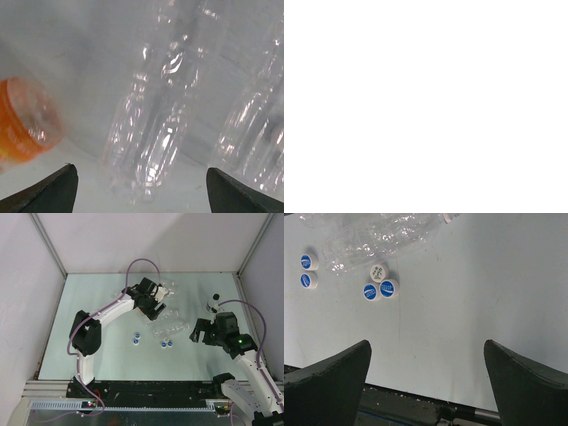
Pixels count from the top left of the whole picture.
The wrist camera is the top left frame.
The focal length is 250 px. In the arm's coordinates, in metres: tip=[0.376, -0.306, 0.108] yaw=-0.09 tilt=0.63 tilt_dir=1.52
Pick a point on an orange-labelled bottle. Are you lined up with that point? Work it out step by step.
Orange-labelled bottle: pixel (6, 126)
Where the gripper would land if lowered vertically: (144, 134)
Gap right in the picture ~ -0.096 m
Gap up in the picture ~ 0.020 m
Picture right, in the arm's axes = (cos(yaw), sin(yaw)) = (cos(-0.09), sin(-0.09)) = (0.996, -0.090)
Picture up, in the arm's axes = (-sin(yaw), cos(yaw)) = (0.090, 0.996)
Move = gap right * picture right + gap up * picture up = -0.096 * (0.996, -0.090) + 0.020 * (0.090, 0.996) = (-0.094, 0.029) m
New position = tip + move = (0.376, -0.306) + (-0.094, 0.029) = (0.282, -0.277) m
Length of the move = sqrt((-0.094)**2 + 0.029**2) = 0.098 m
Lined up (within 0.02 m)? 0.098 >= 0.02, so no
